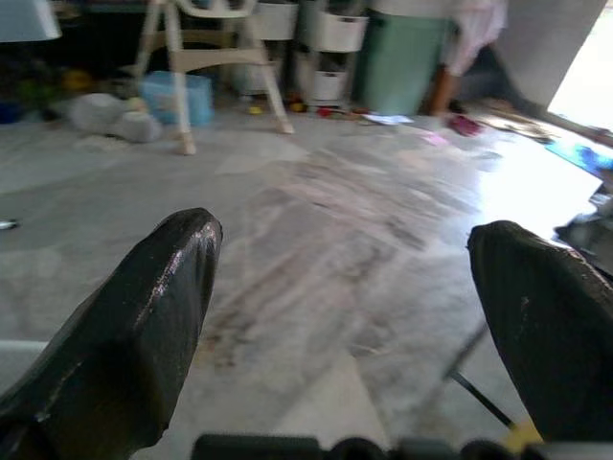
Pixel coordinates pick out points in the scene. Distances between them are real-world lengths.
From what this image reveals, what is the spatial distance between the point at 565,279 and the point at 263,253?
108.7 cm

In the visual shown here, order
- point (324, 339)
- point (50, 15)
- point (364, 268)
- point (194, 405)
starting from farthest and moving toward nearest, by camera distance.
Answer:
point (364, 268)
point (324, 339)
point (194, 405)
point (50, 15)

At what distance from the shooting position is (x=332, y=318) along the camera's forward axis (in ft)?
3.230

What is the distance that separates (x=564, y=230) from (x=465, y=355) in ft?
2.552

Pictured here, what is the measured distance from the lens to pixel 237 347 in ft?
2.917

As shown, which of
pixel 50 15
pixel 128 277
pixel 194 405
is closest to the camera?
pixel 128 277

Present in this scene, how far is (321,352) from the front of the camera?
0.907m

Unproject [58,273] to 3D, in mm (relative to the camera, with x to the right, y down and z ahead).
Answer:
(-623, 120, 978)

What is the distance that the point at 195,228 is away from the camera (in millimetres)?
84

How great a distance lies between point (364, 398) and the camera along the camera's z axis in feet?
2.746

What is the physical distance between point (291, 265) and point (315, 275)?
0.243ft

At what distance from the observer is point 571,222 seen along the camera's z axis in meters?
1.330

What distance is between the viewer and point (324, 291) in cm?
105.3

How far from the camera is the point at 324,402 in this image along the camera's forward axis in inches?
32.28

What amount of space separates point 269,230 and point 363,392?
0.566 m

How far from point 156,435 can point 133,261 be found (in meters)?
0.033

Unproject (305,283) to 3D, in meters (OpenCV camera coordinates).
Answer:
(-0.003, 0.157, 1.068)

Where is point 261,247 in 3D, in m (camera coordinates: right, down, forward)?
(-0.131, 0.065, 1.157)

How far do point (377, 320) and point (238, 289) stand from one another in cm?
37.0

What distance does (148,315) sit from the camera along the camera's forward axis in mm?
61

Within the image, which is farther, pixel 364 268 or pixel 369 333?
pixel 364 268

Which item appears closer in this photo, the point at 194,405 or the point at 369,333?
the point at 194,405

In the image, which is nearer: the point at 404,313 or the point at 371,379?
the point at 371,379
